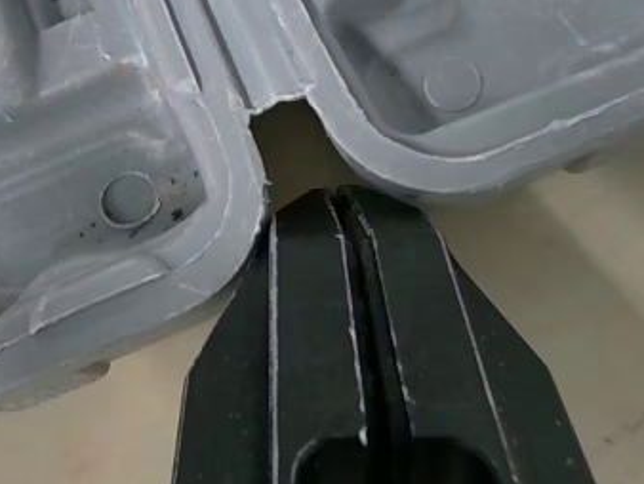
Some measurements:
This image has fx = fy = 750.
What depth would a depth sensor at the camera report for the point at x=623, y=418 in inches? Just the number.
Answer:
4.1
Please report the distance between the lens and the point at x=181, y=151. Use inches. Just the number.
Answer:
4.0
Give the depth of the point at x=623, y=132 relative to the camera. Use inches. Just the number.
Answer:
3.4
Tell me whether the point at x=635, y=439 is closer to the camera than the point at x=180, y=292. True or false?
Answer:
False.
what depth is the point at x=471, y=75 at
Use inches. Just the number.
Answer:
4.0
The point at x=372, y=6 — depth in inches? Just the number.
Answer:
3.9
